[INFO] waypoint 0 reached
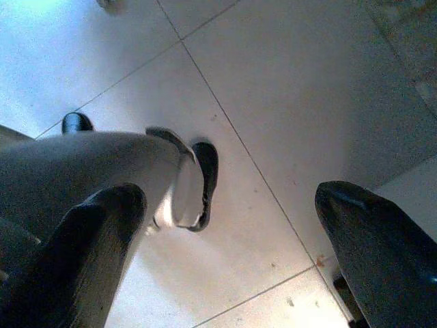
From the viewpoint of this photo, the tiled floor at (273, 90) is 58 cm away.
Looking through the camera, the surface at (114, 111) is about 62 cm away.
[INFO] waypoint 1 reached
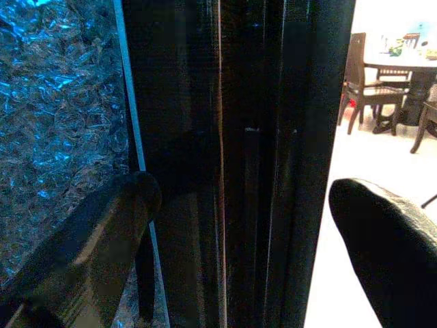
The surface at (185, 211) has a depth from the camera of 11 cm.
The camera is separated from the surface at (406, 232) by 7 cm.
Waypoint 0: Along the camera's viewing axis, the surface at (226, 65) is 58 cm out.
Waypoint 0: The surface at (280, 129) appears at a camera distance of 59 cm.
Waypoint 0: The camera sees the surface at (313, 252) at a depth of 61 cm.
